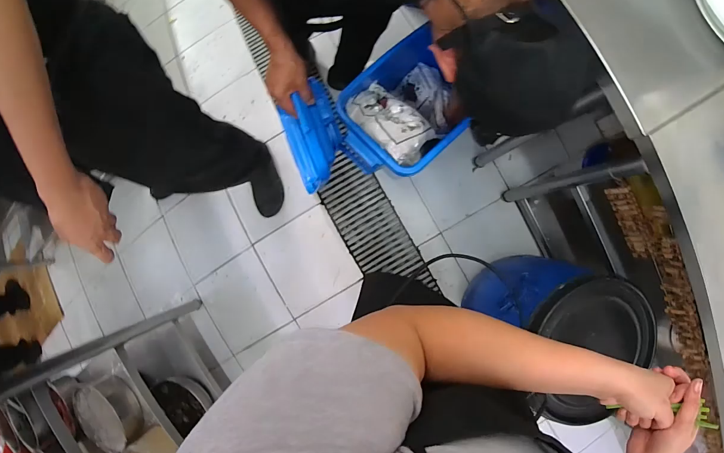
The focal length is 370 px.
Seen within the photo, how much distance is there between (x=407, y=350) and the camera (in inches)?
10.85

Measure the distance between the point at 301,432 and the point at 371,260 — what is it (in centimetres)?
115.9

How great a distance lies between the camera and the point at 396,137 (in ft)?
2.88

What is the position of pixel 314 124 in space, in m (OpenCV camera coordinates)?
(-0.098, -0.198, 0.705)

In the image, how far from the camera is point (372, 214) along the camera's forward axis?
1312 mm

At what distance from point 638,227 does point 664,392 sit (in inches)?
18.92

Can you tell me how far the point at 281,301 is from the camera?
1296mm

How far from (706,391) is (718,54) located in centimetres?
74.8

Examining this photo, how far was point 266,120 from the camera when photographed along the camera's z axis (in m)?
1.32

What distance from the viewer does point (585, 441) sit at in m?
1.27

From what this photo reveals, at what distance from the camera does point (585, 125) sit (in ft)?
4.25

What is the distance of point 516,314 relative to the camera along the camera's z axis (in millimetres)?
742

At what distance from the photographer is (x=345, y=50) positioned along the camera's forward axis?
1097mm

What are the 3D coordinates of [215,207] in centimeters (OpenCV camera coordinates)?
(-56.5, -7.1, 132.2)

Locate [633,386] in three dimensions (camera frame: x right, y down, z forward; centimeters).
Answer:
(23.3, 14.7, 23.8)
